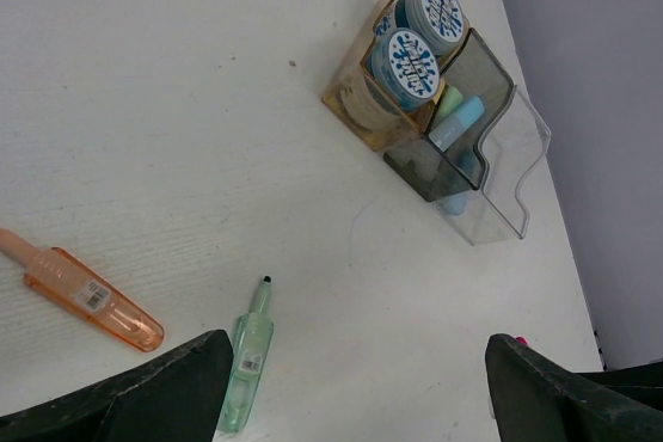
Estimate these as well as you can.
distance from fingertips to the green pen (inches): 8.3
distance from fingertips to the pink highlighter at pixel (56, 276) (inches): 8.5
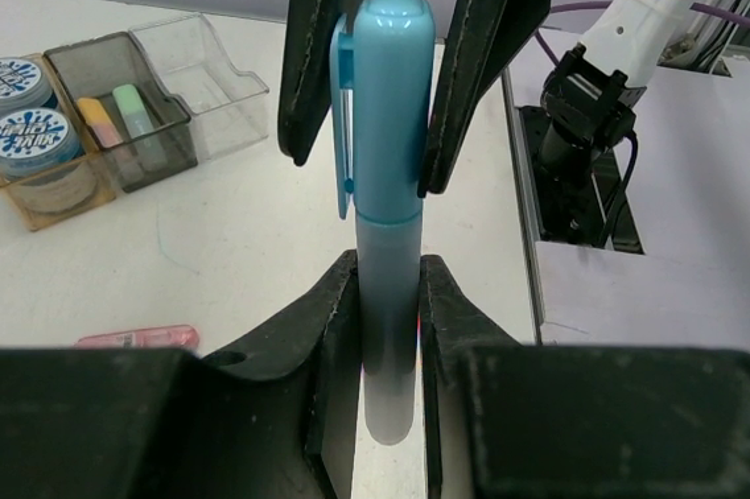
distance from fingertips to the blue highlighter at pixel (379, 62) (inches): 2.8
